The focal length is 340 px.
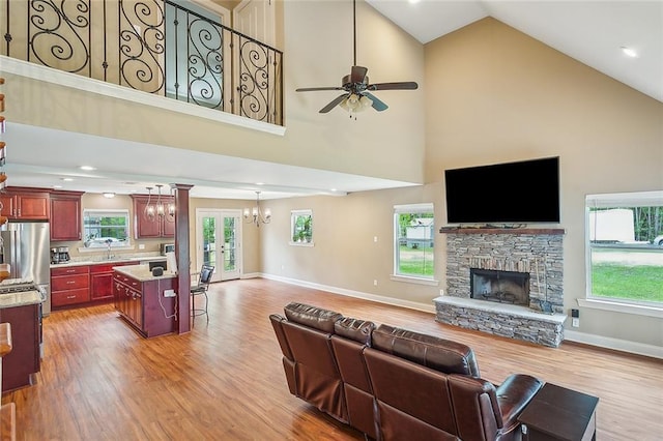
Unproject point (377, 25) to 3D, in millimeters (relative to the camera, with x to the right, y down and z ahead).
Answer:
(774, -3278, 5707)

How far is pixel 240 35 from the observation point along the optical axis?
380 cm

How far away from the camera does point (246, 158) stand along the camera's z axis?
12.6ft

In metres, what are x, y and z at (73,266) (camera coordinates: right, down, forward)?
(-5.39, 0.96, 7.09)

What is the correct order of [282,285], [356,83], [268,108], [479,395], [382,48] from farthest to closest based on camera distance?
[282,285], [382,48], [268,108], [356,83], [479,395]

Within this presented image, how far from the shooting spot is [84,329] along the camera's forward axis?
576 centimetres

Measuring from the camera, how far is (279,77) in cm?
427

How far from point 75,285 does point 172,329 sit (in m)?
3.24

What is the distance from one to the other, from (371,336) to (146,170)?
388 cm

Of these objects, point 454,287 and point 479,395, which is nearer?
point 479,395

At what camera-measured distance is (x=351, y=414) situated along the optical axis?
2.82 m

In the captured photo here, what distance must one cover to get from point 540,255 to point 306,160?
391 cm

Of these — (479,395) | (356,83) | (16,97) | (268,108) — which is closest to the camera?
(479,395)

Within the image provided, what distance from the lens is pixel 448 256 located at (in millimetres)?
6344

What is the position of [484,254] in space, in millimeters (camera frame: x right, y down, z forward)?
(2637, 581, 5867)

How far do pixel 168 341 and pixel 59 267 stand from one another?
11.9 feet

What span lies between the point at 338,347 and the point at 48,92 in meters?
3.01

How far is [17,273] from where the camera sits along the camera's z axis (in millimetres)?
6297

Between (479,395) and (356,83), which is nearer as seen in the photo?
(479,395)

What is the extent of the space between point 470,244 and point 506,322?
140 cm

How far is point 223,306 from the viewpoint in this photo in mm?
7207

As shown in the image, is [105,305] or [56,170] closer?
[56,170]

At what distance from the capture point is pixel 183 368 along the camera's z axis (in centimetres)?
425
